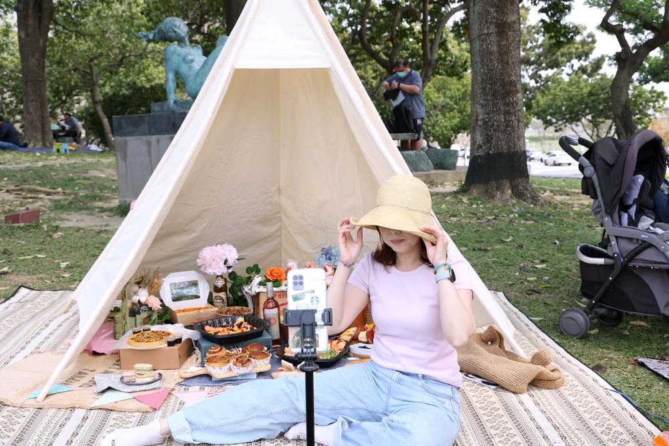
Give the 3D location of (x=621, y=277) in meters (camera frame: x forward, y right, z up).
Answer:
(3.76, 1.89, -0.36)

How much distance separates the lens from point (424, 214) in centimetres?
241

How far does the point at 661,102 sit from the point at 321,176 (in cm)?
3267

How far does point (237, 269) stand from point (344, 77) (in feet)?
7.34

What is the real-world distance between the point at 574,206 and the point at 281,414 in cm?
782

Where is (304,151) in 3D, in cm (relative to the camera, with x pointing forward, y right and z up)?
(463, -24, 58)

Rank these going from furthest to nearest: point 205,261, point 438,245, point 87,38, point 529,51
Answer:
point 529,51 > point 87,38 > point 205,261 > point 438,245

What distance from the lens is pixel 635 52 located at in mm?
14055

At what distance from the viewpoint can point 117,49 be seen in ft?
72.6

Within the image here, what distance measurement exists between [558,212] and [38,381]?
7.25 meters

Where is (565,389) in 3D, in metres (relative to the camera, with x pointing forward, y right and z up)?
(3.22, 1.31, -0.94)

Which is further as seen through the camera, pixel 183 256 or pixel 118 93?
pixel 118 93

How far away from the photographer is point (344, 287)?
96.3 inches

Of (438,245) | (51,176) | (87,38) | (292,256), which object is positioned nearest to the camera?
(438,245)

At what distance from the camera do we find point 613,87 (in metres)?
14.3

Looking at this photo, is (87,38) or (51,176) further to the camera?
(87,38)

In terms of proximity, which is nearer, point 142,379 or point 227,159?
point 142,379

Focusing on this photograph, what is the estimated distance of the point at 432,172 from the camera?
11.3 m

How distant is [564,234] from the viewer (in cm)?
721

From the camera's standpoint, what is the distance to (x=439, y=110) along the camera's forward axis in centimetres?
3266

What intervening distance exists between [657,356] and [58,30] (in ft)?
66.4

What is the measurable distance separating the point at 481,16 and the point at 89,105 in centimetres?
2218

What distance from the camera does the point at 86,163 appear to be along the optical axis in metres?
13.2
